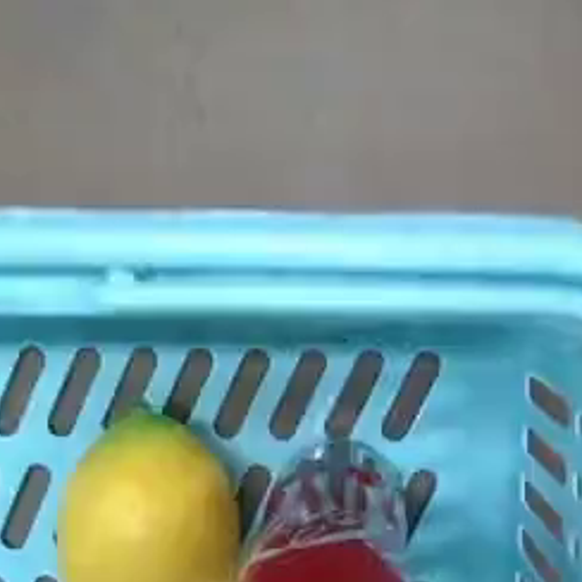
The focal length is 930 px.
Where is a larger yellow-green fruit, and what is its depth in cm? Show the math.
Location: (149, 509)
Endpoints: (58, 533), (237, 533)
Apparent span = 237 - 58 = 179 px
True span ~ 6.2 cm
Depth = focal length * true span / apparent span = 930 * 6.2 / 179 = 32.2 cm
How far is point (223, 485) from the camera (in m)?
0.334
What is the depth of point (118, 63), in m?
0.336
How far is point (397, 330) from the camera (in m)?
0.352
